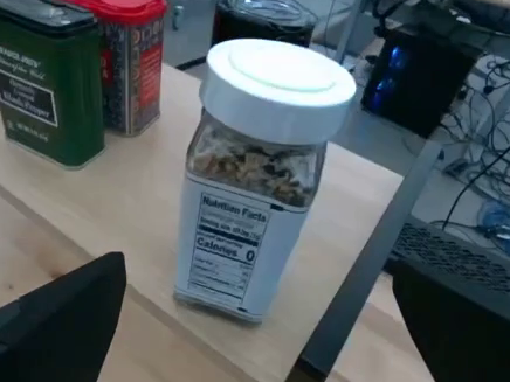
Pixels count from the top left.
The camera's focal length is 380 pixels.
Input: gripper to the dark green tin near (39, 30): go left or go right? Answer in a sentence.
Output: The lateral correction needed for the dark green tin near (39, 30) is to the left.
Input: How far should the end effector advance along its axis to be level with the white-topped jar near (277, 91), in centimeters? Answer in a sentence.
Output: Measured along the approach axis, the fingertips are short of the white-topped jar near (277, 91) by 1 centimeter.
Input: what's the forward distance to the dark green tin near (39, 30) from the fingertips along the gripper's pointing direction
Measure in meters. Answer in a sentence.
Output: The along-axis distance from the fingertips to the dark green tin near (39, 30) works out to 0.10 meters.
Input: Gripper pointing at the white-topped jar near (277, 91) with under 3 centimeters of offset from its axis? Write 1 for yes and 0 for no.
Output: 0
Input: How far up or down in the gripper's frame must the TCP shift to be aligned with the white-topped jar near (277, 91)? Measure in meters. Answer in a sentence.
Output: The up/down move of the end effector in its own frame that lines it up with the white-topped jar near (277, 91) is 0.05 meters up.
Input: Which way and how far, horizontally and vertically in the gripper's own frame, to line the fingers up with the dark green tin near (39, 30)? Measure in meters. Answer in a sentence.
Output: The in-plane displacement from the gripper axis to the dark green tin near (39, 30) amounts to 0.10 meters left and 0.07 meters up.
